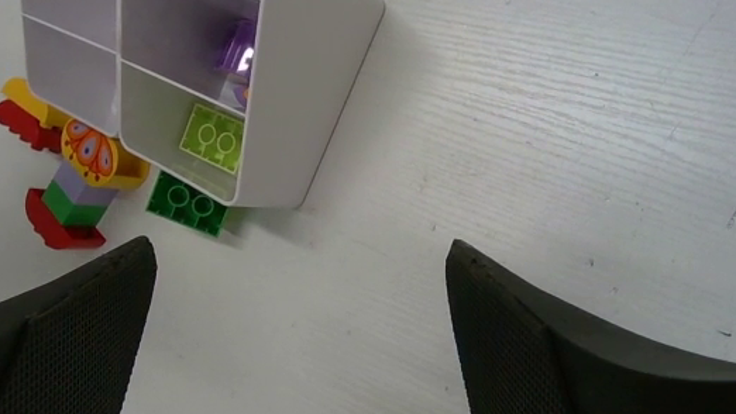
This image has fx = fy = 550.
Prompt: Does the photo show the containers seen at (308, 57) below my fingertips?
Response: no

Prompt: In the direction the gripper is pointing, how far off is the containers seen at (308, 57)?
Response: ~15.0cm

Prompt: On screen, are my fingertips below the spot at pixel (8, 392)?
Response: no

